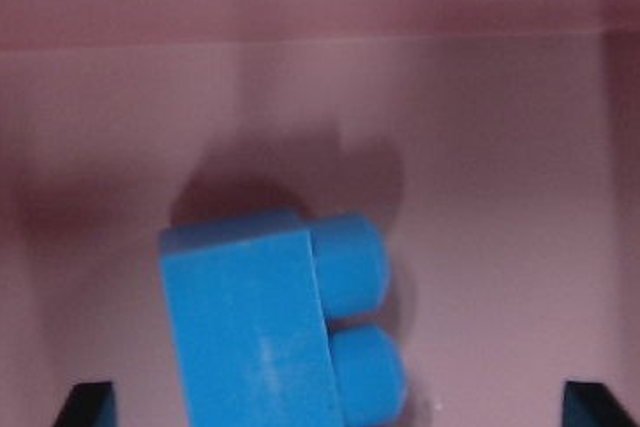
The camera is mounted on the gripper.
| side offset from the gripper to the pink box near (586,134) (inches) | right by 3.2 |
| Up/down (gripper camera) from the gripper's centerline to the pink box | up |
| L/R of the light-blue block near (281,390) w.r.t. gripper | left |
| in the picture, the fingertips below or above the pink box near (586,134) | below |
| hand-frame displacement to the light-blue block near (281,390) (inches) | left by 0.5; down by 0.8; forward by 1.8 |
